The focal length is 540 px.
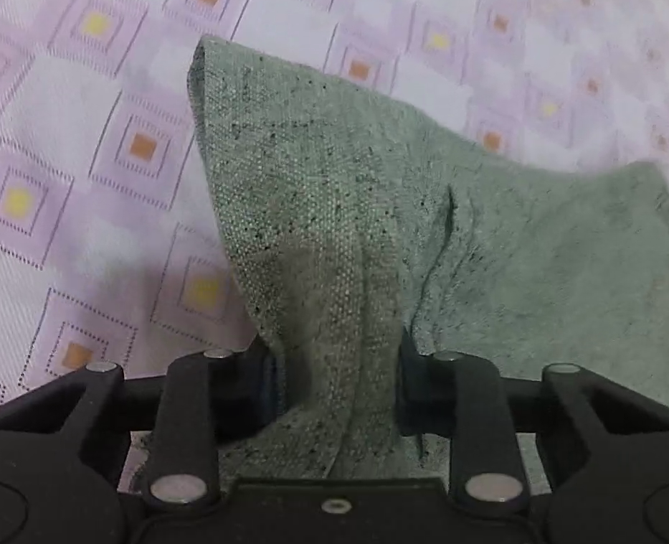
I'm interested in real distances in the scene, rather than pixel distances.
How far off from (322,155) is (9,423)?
0.109m

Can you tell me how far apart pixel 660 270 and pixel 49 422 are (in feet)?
1.032

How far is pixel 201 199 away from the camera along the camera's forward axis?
19.2 centimetres

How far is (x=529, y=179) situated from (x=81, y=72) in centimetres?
20.8

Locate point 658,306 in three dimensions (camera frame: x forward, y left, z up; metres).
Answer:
(0.273, -0.189, -0.025)

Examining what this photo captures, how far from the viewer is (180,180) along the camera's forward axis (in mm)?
191

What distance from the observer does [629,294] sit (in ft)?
0.864

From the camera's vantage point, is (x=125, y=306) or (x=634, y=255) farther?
(x=634, y=255)

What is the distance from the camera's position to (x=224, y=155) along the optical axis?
0.143m

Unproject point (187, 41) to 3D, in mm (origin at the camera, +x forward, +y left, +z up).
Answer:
(202, 62, 94)

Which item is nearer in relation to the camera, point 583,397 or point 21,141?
point 583,397

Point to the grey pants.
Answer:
(477, 240)

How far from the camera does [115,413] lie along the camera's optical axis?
0.087m

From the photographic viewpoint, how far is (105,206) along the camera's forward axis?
0.587 feet

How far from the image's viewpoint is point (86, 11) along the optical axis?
18.7 cm

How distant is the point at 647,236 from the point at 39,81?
321mm

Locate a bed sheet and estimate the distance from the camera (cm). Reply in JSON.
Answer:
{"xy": [61, 40], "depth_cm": 18.1}

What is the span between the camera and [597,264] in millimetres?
256

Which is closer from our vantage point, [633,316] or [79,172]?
[79,172]
